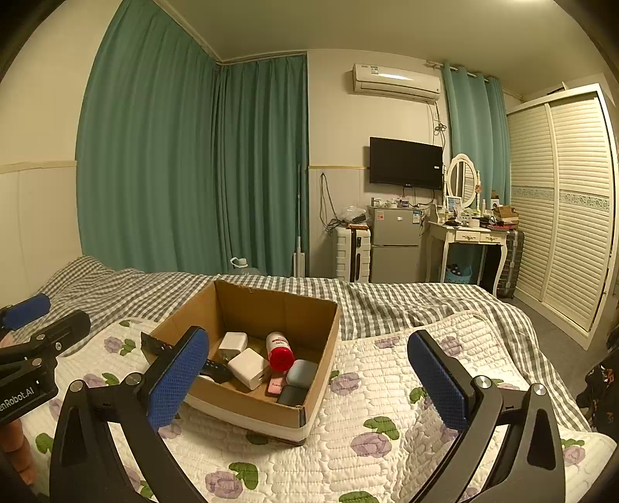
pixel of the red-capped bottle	[281, 354]
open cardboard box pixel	[271, 310]
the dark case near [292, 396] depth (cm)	26.5
